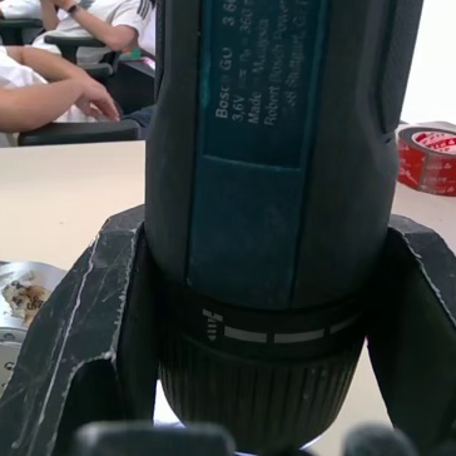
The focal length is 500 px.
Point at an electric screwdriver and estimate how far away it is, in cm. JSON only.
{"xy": [287, 41], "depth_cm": 5.7}
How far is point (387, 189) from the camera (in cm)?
6.7
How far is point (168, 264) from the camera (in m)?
0.071
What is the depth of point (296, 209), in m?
0.061
